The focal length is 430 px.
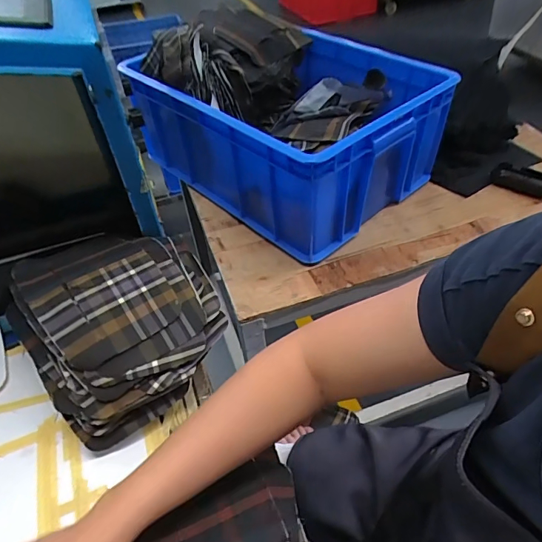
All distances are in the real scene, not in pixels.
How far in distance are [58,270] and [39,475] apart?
0.733 ft

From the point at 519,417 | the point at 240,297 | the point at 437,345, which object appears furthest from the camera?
the point at 240,297

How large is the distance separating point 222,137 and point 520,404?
549 mm

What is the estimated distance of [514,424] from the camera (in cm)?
26.4

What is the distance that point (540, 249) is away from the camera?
254 millimetres

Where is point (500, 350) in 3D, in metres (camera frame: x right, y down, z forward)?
(0.148, 0.051, 0.280)

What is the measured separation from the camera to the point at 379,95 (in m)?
0.769

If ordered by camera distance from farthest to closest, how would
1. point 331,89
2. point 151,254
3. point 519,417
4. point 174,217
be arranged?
1. point 174,217
2. point 331,89
3. point 151,254
4. point 519,417

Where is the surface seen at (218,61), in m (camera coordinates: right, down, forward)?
(-0.097, -0.382, 0.795)

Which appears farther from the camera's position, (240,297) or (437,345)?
(240,297)

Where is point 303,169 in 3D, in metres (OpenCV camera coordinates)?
(0.044, -0.136, 0.585)

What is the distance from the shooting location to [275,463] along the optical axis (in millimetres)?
469

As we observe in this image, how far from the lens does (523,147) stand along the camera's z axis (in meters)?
0.900

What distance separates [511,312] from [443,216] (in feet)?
1.804

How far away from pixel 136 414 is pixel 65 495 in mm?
105

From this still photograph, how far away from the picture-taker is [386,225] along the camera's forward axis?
30.16 inches

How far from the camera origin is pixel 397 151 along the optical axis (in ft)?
2.355

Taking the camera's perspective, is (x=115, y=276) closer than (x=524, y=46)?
Yes

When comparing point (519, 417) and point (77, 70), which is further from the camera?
point (77, 70)

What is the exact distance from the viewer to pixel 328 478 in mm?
575

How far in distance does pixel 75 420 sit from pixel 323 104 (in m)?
0.611

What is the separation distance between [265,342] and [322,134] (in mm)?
351

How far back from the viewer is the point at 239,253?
739 millimetres
